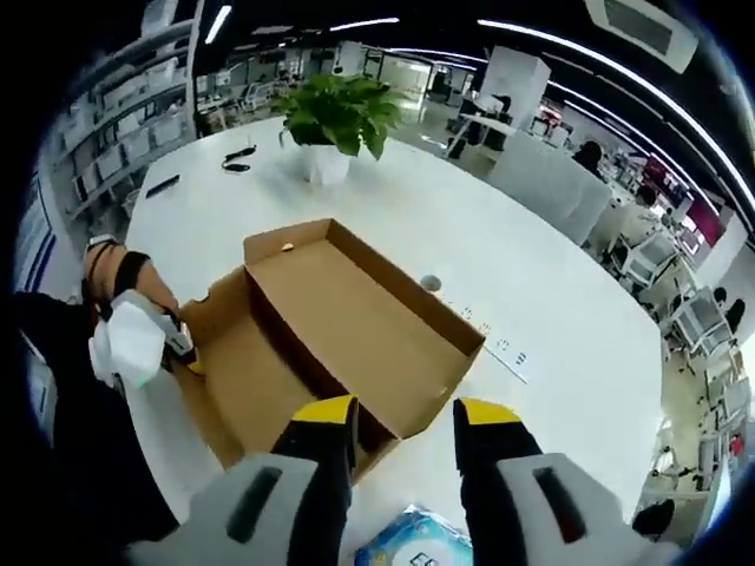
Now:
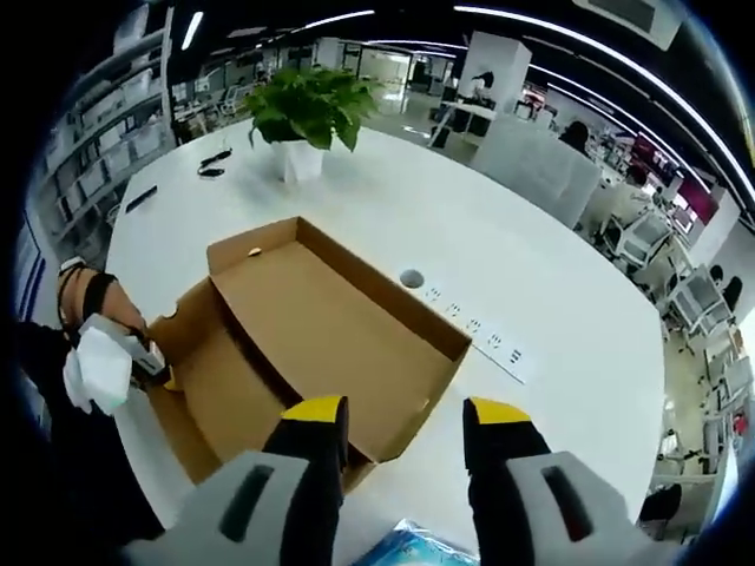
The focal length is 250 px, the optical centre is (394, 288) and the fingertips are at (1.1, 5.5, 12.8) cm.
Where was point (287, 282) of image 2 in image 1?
[319, 276]
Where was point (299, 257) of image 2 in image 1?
[328, 255]
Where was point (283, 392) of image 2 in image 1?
[309, 379]
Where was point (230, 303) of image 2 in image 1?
[266, 292]
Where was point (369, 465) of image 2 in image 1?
[393, 442]
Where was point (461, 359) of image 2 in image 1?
[475, 355]
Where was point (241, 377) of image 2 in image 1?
[267, 365]
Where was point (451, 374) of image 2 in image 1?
[466, 367]
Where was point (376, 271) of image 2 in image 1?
[402, 273]
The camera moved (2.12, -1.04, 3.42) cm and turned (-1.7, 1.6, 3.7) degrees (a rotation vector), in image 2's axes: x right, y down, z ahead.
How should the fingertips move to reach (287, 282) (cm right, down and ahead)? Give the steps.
In image 1: (319, 276)
Lens distortion: too large to triangulate
Estimated depth ~ 28.4 cm
Right of the camera ~ -13.1 cm
Down from the camera ~ -0.7 cm
Offset = (right, down, depth) - fingertips = (-13.1, -0.7, 28.4) - (1.1, 5.5, 12.8) = (-14.2, -6.2, 15.6) cm
Between the fingers? no
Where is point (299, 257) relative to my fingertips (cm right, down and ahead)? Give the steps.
In image 1: (328, 255)
Lens distortion: too large to triangulate
Estimated depth ~ 32.6 cm
Right of the camera ~ -13.3 cm
Down from the camera ~ -4.2 cm
Offset = (right, down, depth) - fingertips = (-13.3, -4.2, 32.6) - (1.1, 5.5, 12.8) = (-14.4, -9.7, 19.8) cm
Between the fingers? no
